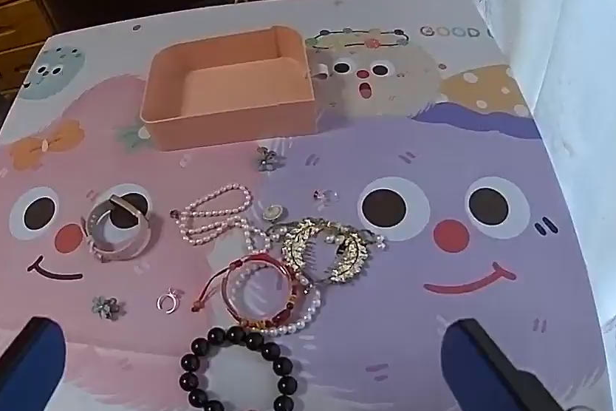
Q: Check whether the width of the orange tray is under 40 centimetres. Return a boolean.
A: true
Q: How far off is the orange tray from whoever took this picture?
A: approximately 51.6 centimetres
